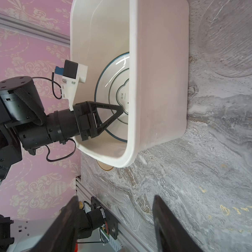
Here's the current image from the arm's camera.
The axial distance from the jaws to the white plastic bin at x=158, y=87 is 0.158 m.
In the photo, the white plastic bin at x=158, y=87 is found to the right of the gripper.
